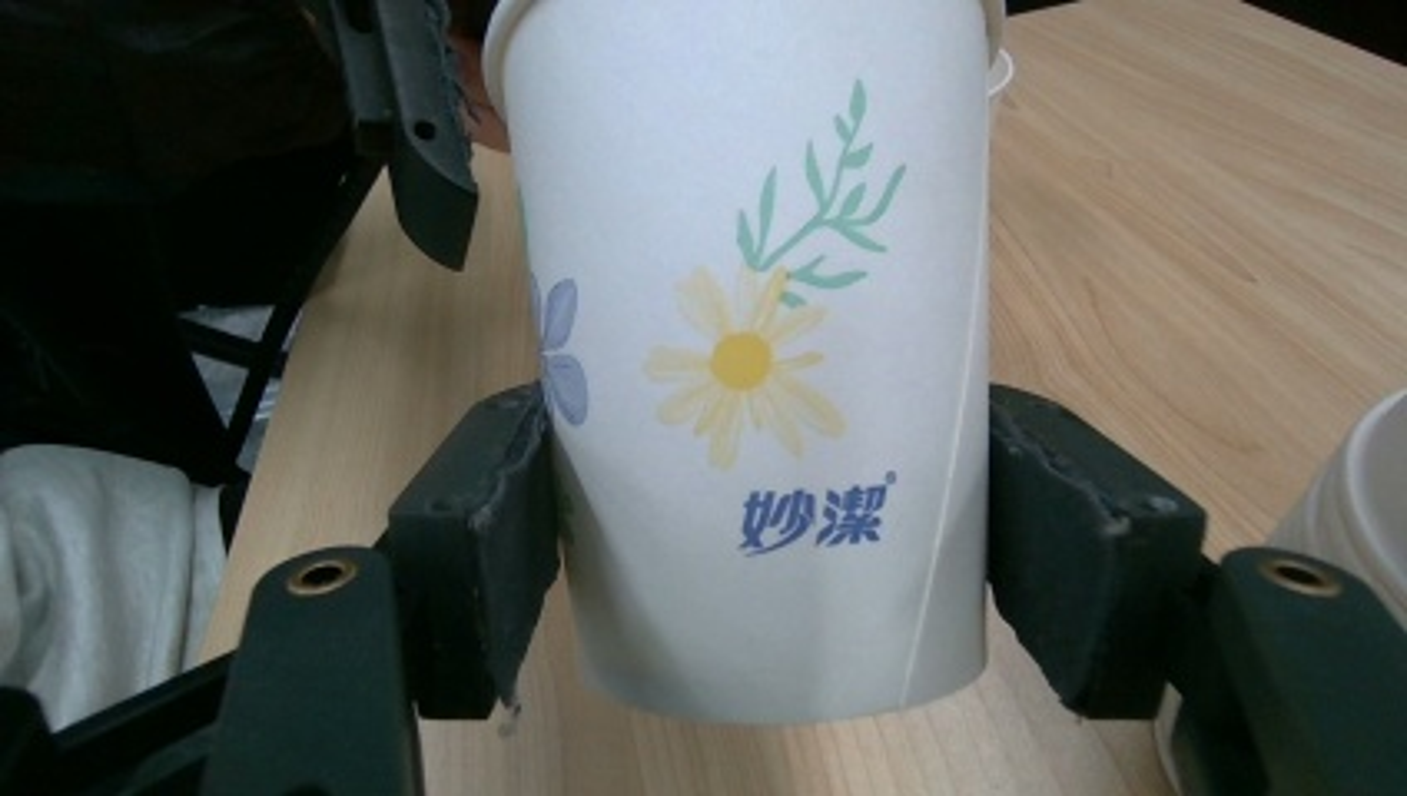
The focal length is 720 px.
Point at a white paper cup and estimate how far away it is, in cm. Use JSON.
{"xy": [748, 137], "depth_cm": 6.5}
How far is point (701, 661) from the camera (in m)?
0.076
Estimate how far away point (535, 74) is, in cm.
7.1
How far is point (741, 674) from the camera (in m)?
0.075
